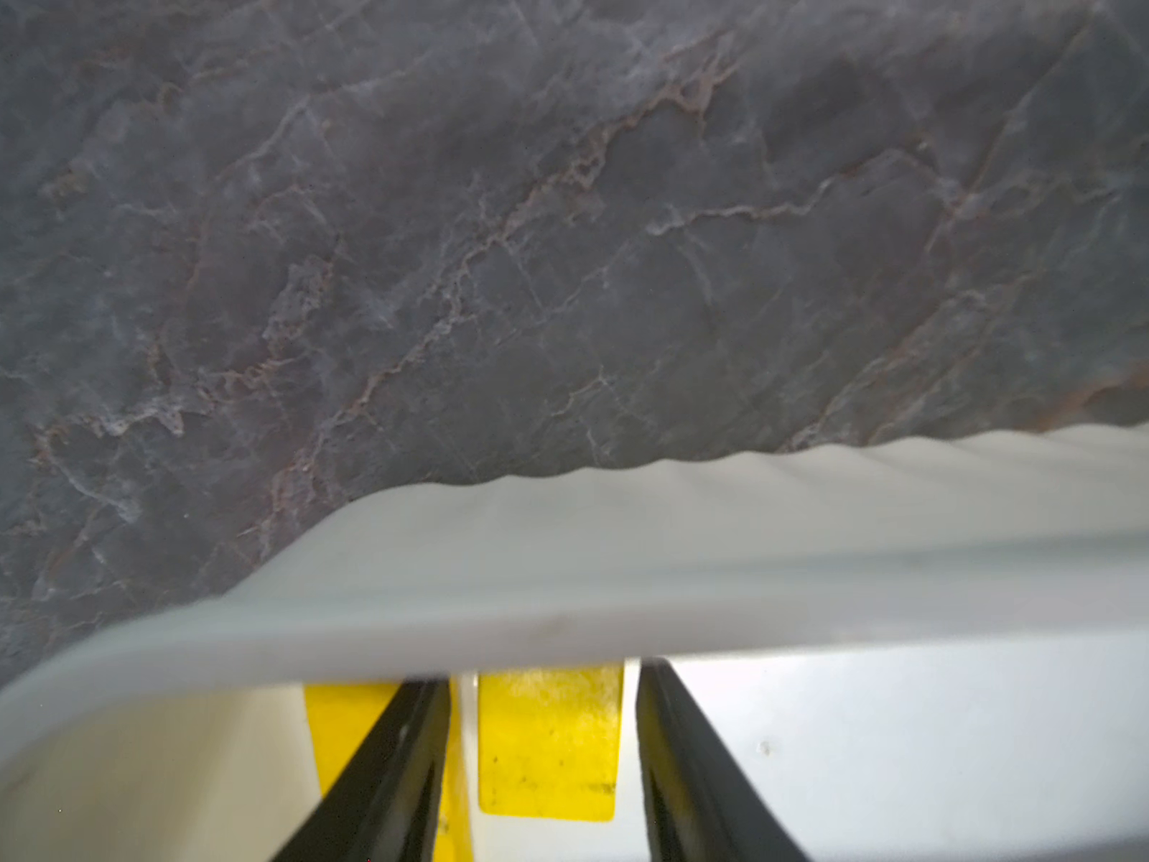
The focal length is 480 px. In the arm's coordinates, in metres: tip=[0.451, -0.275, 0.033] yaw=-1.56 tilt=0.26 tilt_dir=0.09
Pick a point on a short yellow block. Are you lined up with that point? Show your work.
Short yellow block: at (548, 745)
Where the gripper would land: (538, 631)
Gap right in the image ≈ 0.002 m
Gap up in the image ≈ -0.020 m
Image right, in the arm's axes = (cos(yaw), sin(yaw)) = (cos(-1.56), sin(-1.56)) = (0.011, -1.000)
Image up, in the arm's axes = (-sin(yaw), cos(yaw)) = (1.000, 0.011)
Move = gap right × image right + gap up × image up = 0.002 × (0.011, -1.000) + (-0.020) × (1.000, 0.011) = (-0.020, -0.002) m
New position = tip + move = (0.451, -0.275) + (-0.020, -0.002) = (0.431, -0.277) m
Distance to move = √((-0.020)² + (-0.002)²) = 0.02010 m
Lined up (within 0.02 m)? 0.02010 ≥ 0.02, so no
